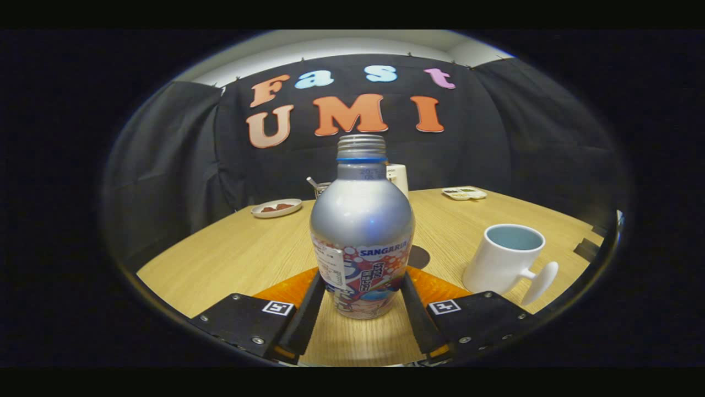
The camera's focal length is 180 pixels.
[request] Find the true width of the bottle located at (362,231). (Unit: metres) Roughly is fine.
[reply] 0.06 metres or so.
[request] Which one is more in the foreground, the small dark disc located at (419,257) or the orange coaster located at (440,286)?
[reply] That would be the orange coaster.
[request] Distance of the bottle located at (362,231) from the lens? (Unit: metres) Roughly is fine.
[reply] 0.09 metres from the camera.
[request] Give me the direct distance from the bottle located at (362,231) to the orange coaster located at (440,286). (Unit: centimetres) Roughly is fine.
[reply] Best guess: 7 centimetres.
